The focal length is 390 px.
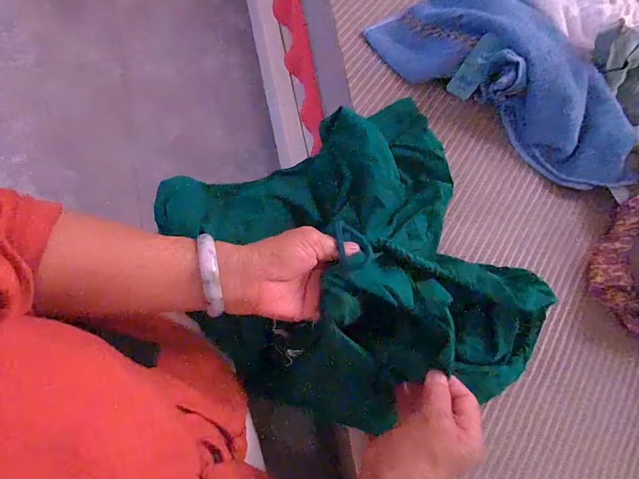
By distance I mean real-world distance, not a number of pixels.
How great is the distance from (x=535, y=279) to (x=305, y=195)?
0.261 m

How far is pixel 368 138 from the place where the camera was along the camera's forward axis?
1.405 ft

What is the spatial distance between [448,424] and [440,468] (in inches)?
1.24

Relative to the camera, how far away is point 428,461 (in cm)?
27.7

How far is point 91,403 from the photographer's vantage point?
206 millimetres

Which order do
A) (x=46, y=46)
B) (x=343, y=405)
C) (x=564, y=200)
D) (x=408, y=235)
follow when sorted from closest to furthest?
(x=343, y=405), (x=408, y=235), (x=564, y=200), (x=46, y=46)

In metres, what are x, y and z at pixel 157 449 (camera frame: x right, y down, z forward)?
(-0.097, 0.125, 0.230)

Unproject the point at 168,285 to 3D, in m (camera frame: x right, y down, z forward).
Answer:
(-0.116, 0.035, 0.296)

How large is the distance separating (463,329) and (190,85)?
89.0 cm

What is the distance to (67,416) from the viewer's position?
192 millimetres

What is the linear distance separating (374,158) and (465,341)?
0.219 m

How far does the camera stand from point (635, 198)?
1.561 feet

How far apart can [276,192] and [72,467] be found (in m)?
0.324

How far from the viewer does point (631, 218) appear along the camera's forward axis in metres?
0.473

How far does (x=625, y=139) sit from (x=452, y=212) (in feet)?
0.750

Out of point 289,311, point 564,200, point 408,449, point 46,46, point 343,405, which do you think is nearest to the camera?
point 408,449

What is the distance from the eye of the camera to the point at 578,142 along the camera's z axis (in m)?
0.469

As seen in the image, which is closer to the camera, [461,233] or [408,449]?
[408,449]

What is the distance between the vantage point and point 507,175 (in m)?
0.493

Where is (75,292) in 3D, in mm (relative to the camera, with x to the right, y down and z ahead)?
(-172, 38, 272)

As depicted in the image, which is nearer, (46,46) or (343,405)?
(343,405)

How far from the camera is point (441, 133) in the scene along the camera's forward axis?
494mm

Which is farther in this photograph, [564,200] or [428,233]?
[564,200]
